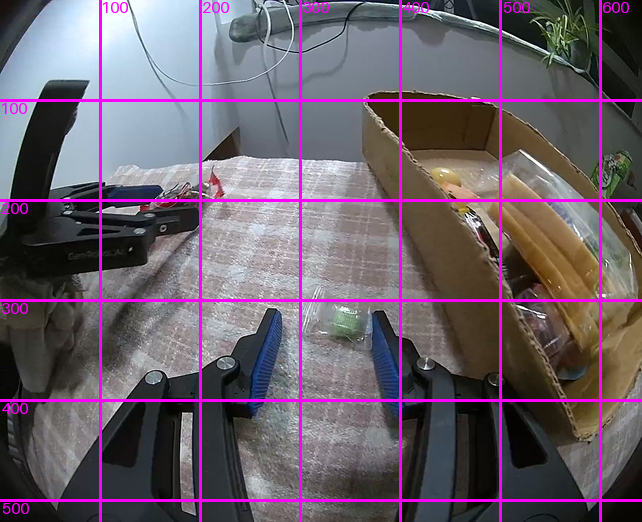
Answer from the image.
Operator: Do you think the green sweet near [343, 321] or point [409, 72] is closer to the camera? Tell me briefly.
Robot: Going with the green sweet near [343, 321].
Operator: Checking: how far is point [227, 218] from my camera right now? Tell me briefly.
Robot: 179 millimeters, roughly.
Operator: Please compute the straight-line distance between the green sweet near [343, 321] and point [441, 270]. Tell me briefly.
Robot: About 56 millimeters apart.
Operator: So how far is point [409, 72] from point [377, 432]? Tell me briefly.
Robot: approx 590 millimeters
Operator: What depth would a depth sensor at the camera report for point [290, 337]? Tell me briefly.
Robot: Maybe 122 millimeters.
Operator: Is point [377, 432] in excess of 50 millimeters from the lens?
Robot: Yes
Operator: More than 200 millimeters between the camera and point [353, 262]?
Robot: No
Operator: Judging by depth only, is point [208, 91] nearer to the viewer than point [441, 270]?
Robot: No
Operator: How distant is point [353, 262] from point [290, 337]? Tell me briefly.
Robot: My estimate is 57 millimeters.
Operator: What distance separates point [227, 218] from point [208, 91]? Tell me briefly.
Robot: Best guess: 480 millimeters.
